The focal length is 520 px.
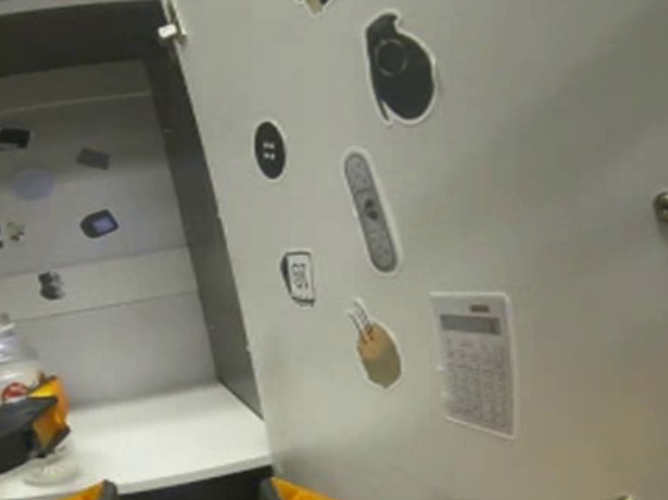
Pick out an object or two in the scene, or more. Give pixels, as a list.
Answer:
- cabinet door (525, 190)

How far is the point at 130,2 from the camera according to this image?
46.9 centimetres

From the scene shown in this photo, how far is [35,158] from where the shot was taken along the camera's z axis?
660mm

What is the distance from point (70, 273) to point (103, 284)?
58mm

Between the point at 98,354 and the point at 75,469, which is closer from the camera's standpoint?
the point at 75,469

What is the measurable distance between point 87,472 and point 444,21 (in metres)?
0.546

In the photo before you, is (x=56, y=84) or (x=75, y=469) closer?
(x=75, y=469)

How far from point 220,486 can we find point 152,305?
0.396 m

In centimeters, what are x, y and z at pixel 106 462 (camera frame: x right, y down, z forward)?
(-24.2, 27.2, 47.1)

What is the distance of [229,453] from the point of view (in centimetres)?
49.5

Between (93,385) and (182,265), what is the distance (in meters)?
0.273

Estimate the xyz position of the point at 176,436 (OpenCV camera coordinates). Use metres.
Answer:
(-0.183, 0.259, 0.552)

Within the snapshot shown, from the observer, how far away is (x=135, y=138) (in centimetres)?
75.3

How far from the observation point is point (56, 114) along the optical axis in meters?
0.677

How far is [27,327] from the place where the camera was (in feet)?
2.146

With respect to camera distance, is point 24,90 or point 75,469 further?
point 24,90

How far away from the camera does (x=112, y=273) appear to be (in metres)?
0.736

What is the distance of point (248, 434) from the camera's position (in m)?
0.550
